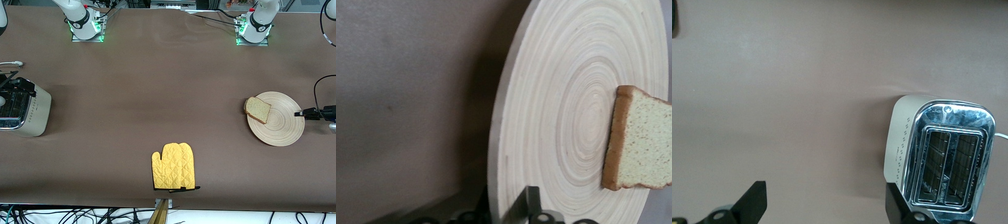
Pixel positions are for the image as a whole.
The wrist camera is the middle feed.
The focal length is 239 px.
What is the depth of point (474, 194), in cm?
14.8
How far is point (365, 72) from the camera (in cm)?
9.8
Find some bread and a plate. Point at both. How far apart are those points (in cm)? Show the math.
Bread: at (647, 140), depth ≈ 27.5 cm
Plate: at (572, 100), depth ≈ 19.9 cm
Offset in the image plane ≈ 11.1 cm
Depth offset = 27.5 − 19.9 = 7.6 cm
Straight-line distance = √(offset in the image plane² + depth offset²) = √(11.1² + 7.6²) = 13.5 cm
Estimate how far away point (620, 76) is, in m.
0.260
